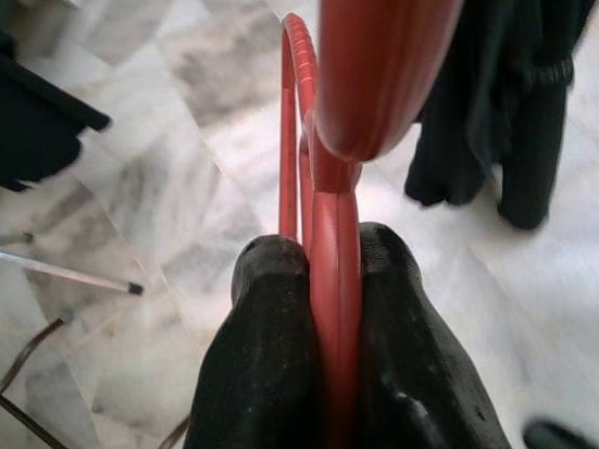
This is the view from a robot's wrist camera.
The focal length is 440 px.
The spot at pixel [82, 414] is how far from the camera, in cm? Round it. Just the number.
96
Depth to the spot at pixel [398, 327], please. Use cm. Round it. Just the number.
6
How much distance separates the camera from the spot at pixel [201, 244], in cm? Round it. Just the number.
97
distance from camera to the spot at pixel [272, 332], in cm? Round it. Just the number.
6
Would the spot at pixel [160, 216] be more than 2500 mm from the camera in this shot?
no
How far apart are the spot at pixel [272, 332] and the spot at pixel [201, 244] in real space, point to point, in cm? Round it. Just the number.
93
